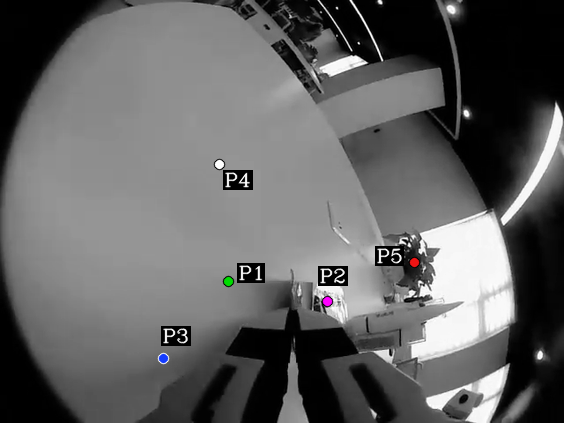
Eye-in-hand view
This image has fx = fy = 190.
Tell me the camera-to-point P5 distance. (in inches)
Around 33.3 in.
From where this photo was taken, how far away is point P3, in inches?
Around 2.1 in.
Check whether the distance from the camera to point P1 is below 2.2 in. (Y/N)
N.
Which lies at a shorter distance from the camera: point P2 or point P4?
Point P4.
